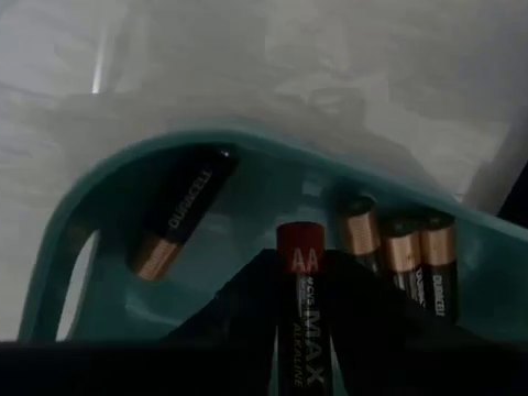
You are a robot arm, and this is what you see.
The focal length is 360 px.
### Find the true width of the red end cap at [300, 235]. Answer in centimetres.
1.2 centimetres

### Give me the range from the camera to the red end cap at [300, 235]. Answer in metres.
0.094 metres

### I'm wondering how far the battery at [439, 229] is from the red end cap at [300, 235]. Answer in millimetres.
61 millimetres

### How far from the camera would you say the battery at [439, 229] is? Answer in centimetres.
12.6 centimetres

